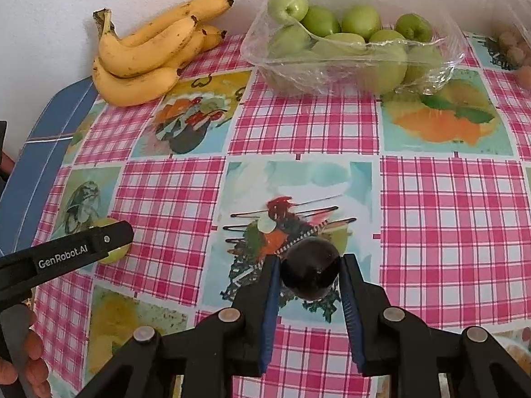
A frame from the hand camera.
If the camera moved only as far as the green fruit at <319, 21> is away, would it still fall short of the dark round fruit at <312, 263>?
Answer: No
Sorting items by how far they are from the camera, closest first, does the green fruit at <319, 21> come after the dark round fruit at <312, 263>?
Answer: Yes
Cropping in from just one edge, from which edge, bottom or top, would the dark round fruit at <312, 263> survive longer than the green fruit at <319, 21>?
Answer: Top
